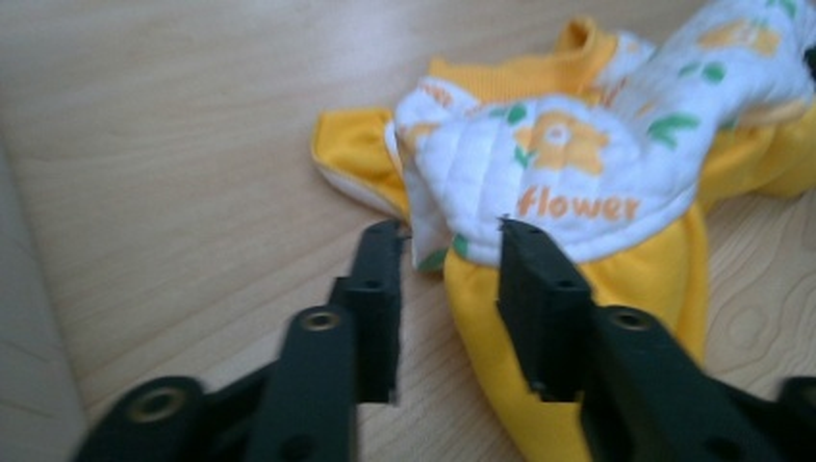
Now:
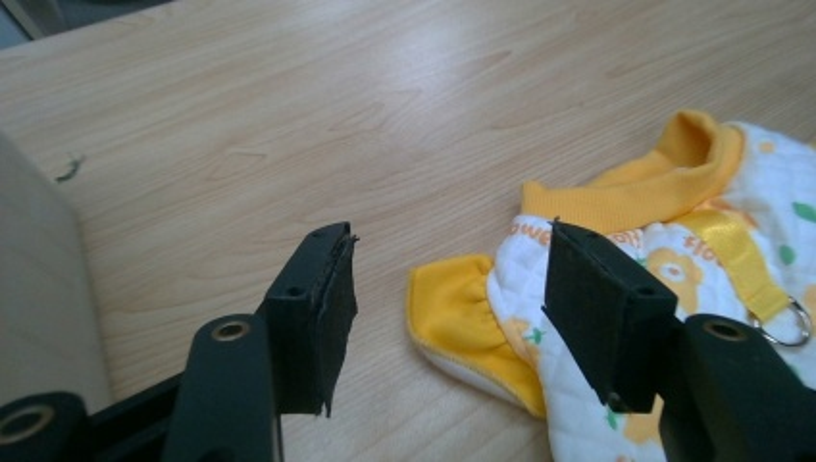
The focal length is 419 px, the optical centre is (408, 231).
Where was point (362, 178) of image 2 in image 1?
[286, 61]
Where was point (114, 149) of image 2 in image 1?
[24, 19]
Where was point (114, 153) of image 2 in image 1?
[24, 22]
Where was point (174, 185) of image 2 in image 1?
[93, 56]
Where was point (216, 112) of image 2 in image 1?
out of view
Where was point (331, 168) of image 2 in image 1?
[256, 52]
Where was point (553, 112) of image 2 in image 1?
[466, 22]
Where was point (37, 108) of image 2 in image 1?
out of view
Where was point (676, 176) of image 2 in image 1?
[554, 60]
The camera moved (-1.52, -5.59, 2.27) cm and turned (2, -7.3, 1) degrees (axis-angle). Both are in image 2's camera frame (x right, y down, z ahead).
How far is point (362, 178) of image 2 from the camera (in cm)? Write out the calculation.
In image 1: (286, 61)
Lens distortion: small
Without the rotation = (286, 61) rotated by (-2, 7.3, -1) degrees = (341, 84)
Parallax in y = 84 - 178 = -94 px
Pixels from centre = 84 - 231 = -147 px
Depth = (focal length · move down - pixels from centre · move ahead) / parallax = (419 · (-5.59) - (-147) · 2.27) / (-94) = (-2342.21 - (-333.69)) / (-94) = -2008.52 / (-94) = 21.4 cm
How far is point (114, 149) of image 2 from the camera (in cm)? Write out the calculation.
In image 1: (24, 19)
Lens distortion: small
Without the rotation = (24, 19) rotated by (-2, 7.3, -1) degrees = (114, 62)
Parallax in y = 62 - 149 = -87 px
Pixels from centre = 62 - 231 = -169 px
Depth = (focal length · move down - pixels from centre · move ahead) / parallax = (419 · (-5.59) - (-169) · 2.27) / (-87) = (-2342.21 - (-383.63)) / (-87) = -1958.58 / (-87) = 22.5 cm
